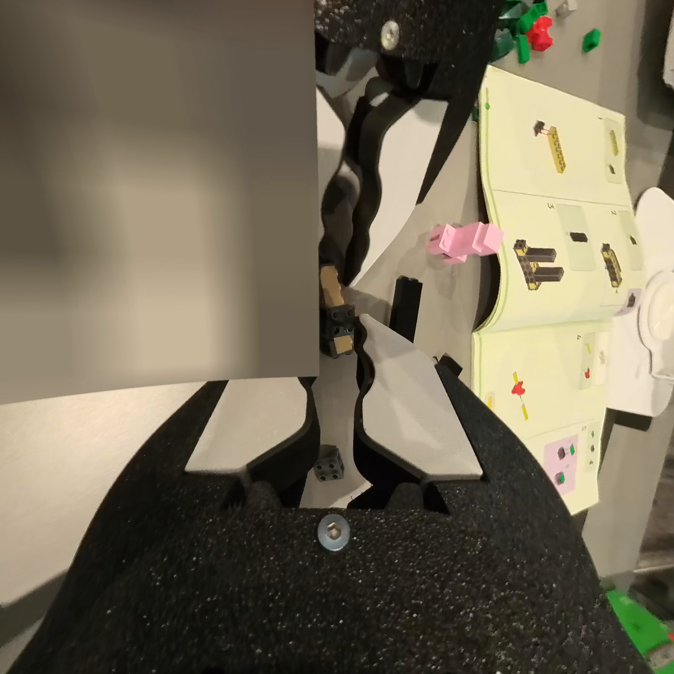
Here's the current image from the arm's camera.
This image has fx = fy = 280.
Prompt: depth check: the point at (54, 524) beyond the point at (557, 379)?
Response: No

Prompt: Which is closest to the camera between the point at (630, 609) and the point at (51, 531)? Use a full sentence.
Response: For the point at (630, 609) versus the point at (51, 531), closer to the camera is the point at (51, 531).

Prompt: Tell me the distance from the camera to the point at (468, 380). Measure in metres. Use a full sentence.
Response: The distance between the camera and the point at (468, 380) comes out to 0.222m.

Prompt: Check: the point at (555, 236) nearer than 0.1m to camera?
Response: No

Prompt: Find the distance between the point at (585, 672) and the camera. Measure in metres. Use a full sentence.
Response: From where the picture was taken, the point at (585, 672) is about 0.036m away.

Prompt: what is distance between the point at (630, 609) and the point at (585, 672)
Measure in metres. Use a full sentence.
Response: A straight line from the point at (630, 609) to the point at (585, 672) would be 0.492m long.

